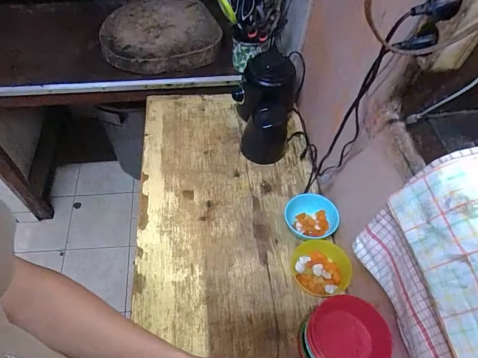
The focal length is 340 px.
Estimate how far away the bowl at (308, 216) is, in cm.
77.8
